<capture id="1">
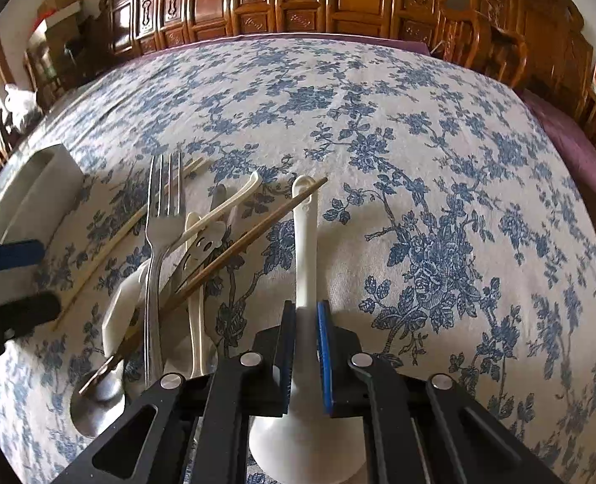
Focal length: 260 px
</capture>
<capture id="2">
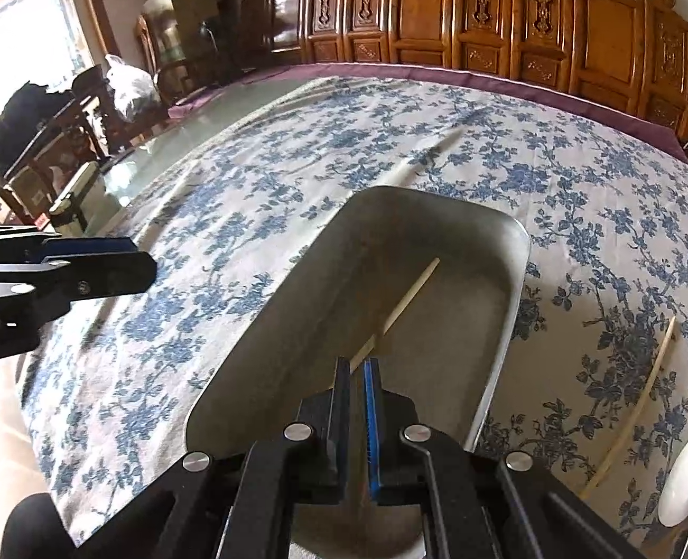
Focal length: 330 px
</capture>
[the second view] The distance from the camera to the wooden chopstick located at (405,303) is 21.6 cm.
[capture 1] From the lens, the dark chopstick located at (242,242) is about 14.9 cm away.
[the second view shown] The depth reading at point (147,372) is 21.6 cm.
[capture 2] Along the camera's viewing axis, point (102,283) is 10.5 cm out.
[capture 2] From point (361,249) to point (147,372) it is 19.4 cm.
